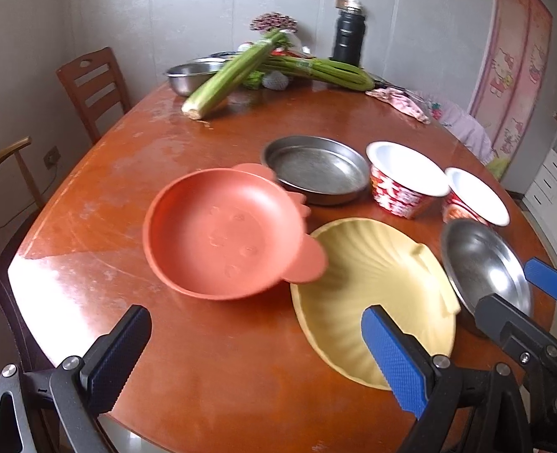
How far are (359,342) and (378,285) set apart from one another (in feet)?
0.191

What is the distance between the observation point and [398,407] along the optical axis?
139 millimetres

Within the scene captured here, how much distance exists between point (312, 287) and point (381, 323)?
0.100 meters

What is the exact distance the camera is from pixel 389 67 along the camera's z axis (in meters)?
1.102

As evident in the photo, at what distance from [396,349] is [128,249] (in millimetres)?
232

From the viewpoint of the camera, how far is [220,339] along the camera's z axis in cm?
16.9

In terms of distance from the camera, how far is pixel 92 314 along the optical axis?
16.3cm

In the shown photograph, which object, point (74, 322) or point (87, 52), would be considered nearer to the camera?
point (74, 322)

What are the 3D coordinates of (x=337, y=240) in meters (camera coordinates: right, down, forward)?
(0.053, 0.012, 0.225)

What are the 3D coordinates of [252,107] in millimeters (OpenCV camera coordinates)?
(-49, -241, 479)

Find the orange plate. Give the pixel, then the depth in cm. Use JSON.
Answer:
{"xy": [219, 234], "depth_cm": 23.2}

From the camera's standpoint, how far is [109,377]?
61 mm

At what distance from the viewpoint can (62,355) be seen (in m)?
0.131

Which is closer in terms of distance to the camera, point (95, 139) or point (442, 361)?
point (442, 361)

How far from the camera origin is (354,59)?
69.1cm

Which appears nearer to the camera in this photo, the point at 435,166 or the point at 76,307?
the point at 76,307

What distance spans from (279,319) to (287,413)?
73 mm

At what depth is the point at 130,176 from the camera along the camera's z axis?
0.294 meters

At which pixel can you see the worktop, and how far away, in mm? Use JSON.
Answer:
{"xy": [219, 380], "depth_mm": 148}
